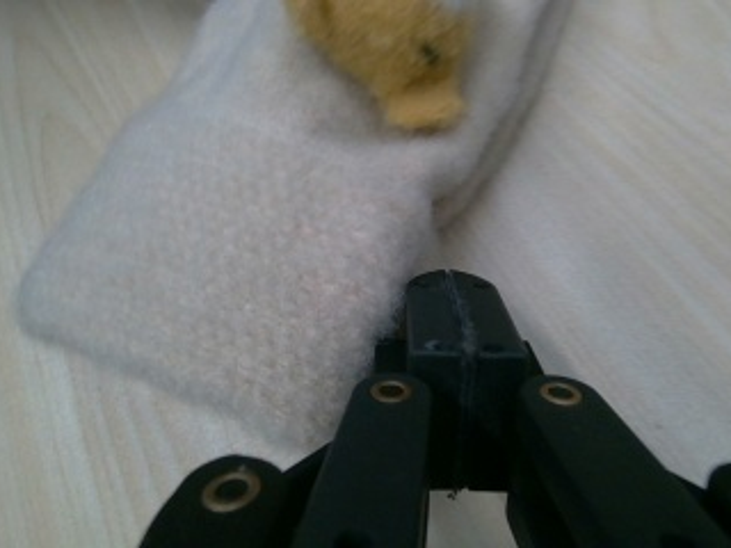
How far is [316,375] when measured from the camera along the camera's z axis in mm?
90

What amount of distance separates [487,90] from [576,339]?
6.6 cm

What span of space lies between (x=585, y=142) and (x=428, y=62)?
51 mm

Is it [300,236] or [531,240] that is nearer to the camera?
[300,236]

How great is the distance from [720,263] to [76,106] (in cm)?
19.3

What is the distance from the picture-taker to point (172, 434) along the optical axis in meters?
0.122

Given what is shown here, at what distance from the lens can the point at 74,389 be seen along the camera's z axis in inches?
5.13

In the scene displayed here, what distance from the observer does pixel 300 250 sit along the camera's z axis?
0.310 feet

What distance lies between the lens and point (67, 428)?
0.127 metres

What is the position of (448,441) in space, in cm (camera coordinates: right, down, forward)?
(1.3, 2.6, 7.6)

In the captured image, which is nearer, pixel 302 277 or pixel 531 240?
pixel 302 277

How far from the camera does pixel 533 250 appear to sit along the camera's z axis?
122 mm

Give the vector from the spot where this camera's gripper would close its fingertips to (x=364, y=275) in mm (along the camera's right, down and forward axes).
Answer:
(-16, -8, -19)

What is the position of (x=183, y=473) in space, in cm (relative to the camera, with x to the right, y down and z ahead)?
(-4.2, 4.7, 11.8)

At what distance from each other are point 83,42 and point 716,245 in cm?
20.5

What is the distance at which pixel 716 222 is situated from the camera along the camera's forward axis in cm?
11.8

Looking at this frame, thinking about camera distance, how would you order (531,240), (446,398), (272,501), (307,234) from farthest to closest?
(531,240) > (307,234) > (446,398) > (272,501)

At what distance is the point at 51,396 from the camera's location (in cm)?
13.1

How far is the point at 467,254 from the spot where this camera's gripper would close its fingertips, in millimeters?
21

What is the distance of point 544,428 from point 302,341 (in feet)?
0.150

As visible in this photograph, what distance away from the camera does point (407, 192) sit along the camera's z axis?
98 millimetres

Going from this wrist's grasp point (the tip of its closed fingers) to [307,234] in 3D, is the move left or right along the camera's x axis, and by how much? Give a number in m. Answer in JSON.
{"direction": "left", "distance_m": 0.027}

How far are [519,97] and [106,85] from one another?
13.1 cm

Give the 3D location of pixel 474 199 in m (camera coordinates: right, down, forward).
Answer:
(0.029, -0.020, 0.130)

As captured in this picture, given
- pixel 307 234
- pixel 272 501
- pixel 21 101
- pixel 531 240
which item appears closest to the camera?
pixel 272 501

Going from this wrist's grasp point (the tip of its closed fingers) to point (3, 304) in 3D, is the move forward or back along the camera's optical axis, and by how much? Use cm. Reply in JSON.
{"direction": "forward", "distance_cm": 3.1}

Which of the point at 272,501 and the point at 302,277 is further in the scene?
the point at 302,277
